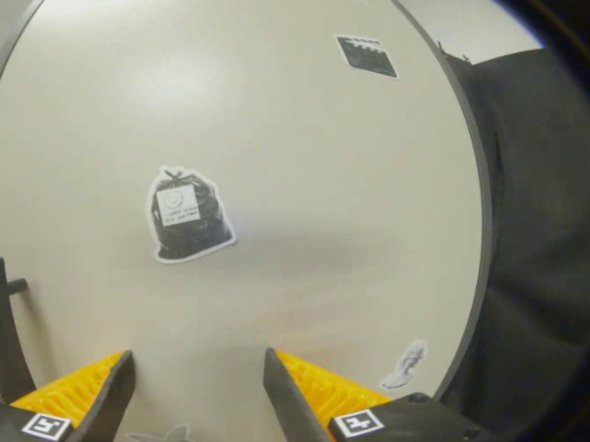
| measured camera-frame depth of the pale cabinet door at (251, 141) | 15 cm |
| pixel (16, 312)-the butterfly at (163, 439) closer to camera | pixel (16, 312) |
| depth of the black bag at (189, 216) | 13 cm |
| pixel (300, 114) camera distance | 16 cm |
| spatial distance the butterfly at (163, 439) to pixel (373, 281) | 17 cm |
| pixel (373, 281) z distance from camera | 16 cm |
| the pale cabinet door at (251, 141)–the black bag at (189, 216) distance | 6 cm |
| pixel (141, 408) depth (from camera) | 11 cm |
